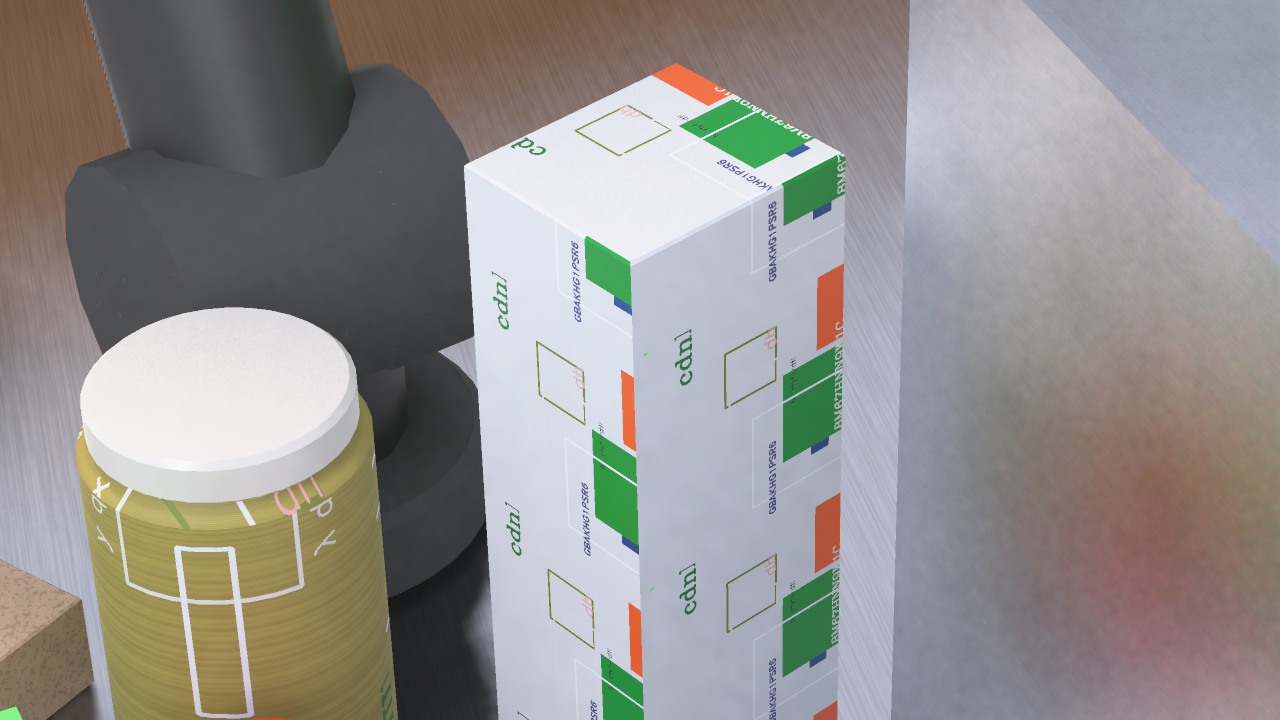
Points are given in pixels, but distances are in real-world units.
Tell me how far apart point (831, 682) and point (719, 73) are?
0.427m

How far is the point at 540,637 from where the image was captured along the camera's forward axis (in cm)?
97.2

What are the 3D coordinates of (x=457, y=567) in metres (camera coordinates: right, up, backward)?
(-0.060, -0.068, -1.118)

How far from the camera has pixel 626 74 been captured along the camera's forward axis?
137.4cm

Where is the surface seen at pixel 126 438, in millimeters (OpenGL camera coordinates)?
(-144, -22, -951)

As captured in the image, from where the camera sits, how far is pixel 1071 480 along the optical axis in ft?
2.455

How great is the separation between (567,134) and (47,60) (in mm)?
539

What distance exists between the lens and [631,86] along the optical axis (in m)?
0.928

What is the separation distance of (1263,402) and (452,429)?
505mm

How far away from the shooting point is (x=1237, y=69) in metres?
0.690

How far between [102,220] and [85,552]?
129 mm

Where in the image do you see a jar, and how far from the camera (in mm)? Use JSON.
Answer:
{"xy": [235, 523], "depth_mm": 950}

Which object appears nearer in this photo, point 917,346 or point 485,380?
point 917,346

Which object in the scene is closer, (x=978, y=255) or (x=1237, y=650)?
(x=1237, y=650)

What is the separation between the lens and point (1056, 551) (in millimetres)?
766

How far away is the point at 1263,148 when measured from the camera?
0.665 metres

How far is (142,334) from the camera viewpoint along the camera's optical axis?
3.257 feet

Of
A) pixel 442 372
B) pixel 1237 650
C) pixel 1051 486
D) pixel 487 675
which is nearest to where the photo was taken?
pixel 1237 650
